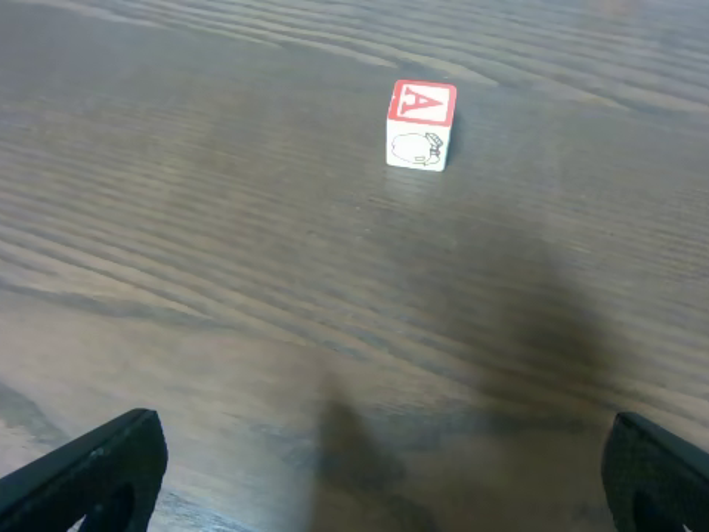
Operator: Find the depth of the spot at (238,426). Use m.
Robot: 0.185 meters.
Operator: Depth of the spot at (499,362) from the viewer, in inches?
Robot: 7.5 inches.
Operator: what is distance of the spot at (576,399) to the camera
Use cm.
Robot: 18.2 centimeters.
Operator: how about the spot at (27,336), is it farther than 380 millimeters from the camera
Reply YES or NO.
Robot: NO.
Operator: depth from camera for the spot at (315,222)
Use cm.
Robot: 23.2 centimeters.
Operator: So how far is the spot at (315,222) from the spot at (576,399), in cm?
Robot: 13.8 centimeters.
